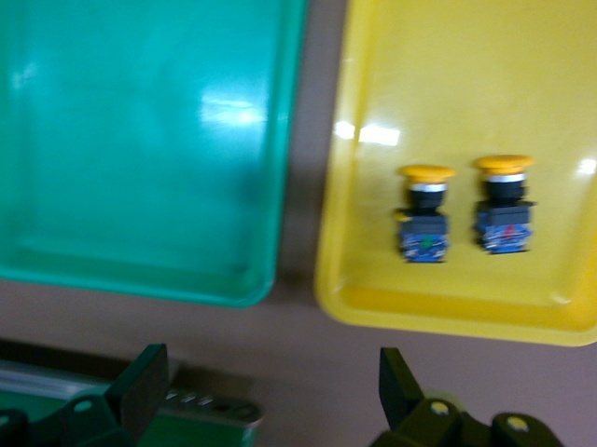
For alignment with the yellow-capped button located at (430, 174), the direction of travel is right.
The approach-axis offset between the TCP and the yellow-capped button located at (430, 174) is 13 cm.
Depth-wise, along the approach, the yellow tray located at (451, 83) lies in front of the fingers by 15 cm.
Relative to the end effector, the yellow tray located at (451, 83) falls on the right.
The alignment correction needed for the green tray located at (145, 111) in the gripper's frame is 12 cm left and 14 cm up.
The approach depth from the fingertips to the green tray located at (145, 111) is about 15 cm.
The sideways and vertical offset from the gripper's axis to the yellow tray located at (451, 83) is 14 cm right and 16 cm up.
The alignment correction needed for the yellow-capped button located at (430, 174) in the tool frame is 12 cm right and 9 cm up.
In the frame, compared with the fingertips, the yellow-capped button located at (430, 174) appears higher.
